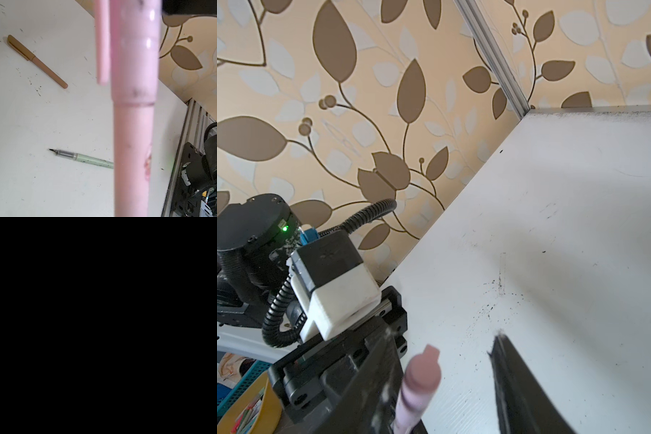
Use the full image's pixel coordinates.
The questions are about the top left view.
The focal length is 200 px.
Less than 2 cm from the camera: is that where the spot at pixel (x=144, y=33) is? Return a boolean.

false

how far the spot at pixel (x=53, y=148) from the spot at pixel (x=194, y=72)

approx. 51.4 cm

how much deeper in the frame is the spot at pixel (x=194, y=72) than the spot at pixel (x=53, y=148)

approx. 30.3 cm

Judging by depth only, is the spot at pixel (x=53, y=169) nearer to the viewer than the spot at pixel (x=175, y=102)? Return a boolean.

true

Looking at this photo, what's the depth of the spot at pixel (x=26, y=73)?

approx. 40.5 cm

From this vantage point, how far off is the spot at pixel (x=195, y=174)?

approx. 40.9 cm

